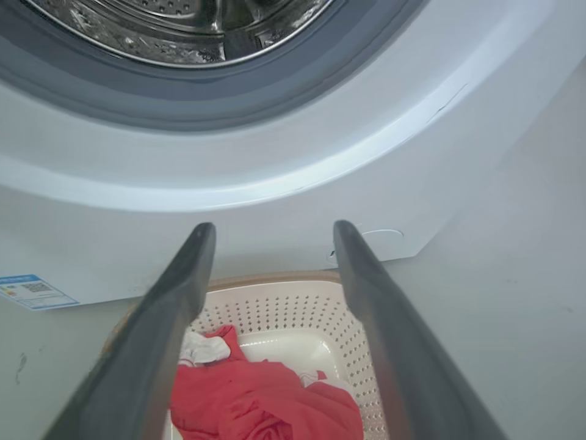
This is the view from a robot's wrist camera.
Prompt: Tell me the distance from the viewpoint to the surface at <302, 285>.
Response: Its depth is about 36.3 cm.

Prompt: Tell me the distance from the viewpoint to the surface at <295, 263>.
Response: Its depth is about 44.0 cm.

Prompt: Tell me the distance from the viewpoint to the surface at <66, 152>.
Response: Its depth is about 23.8 cm.

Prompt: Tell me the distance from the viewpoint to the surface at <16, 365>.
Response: Its depth is about 40.9 cm.

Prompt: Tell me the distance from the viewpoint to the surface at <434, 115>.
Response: Its depth is about 25.9 cm.

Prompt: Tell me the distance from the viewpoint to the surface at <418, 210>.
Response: Its depth is about 38.0 cm.

